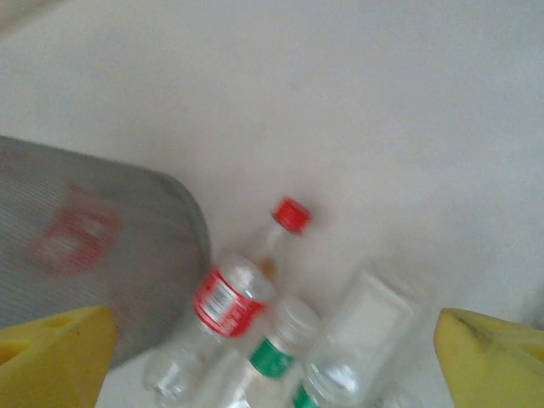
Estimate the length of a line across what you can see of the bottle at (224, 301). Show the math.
Real size ≈ 5.7 cm
Edge pixels: (201, 283), (252, 323)
Apparent size = √((252 - 201)² + (323 - 283)²) = 65 px
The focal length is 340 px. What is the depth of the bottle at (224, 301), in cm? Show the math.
Distance from the camera = focal length × real size / apparent size = 340 × 5.7 / 65 = 29.8 cm
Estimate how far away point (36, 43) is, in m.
0.568
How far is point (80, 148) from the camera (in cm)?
49.4
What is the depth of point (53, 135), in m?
0.532
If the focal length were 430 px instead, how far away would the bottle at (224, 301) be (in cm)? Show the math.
Distance from the camera = focal length × real size / apparent size = 430 × 5.7 / 65 = 37.7 cm
